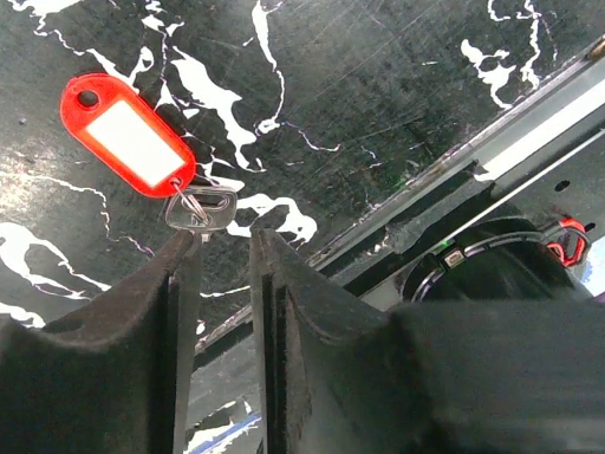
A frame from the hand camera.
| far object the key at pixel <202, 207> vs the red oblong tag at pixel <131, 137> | the key |
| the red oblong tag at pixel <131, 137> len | 5cm |
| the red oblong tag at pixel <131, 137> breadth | 2cm |
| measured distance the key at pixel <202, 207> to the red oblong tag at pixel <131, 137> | 4cm |
